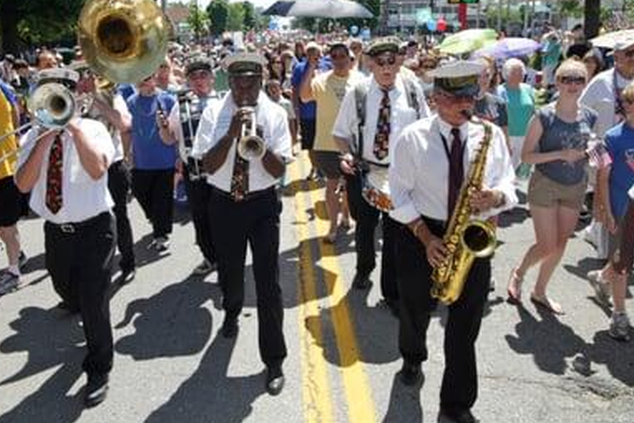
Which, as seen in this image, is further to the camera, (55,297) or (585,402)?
(55,297)

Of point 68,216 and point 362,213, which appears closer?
point 68,216

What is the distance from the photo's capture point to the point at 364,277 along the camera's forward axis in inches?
216

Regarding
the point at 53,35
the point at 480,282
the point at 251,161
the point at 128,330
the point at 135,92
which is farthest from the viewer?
the point at 53,35

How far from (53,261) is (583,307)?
13.9ft

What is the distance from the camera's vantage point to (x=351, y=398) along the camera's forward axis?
3.83 m

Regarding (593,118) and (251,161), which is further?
(593,118)

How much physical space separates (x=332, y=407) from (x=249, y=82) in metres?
2.15

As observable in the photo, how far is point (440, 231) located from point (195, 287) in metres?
2.97

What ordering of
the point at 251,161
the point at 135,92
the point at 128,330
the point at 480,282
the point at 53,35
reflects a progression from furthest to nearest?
1. the point at 53,35
2. the point at 135,92
3. the point at 128,330
4. the point at 251,161
5. the point at 480,282

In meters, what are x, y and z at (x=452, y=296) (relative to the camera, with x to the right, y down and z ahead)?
(0.71, 0.45, 3.24)

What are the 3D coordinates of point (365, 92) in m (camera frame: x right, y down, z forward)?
(0.42, -1.05, 5.11)

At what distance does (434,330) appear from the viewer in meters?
4.76

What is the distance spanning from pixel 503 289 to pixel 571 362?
1260mm

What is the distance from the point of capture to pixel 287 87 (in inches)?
459

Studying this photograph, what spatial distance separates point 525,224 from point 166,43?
16.5 ft

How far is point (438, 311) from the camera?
509cm

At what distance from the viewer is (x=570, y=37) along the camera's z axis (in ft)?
62.3

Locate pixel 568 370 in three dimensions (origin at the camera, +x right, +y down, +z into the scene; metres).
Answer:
(1.68, 1.07, 4.20)

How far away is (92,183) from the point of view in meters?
3.72

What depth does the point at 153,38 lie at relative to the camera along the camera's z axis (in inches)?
158

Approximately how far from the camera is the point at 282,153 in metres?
4.04

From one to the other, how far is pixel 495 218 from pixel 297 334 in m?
1.97
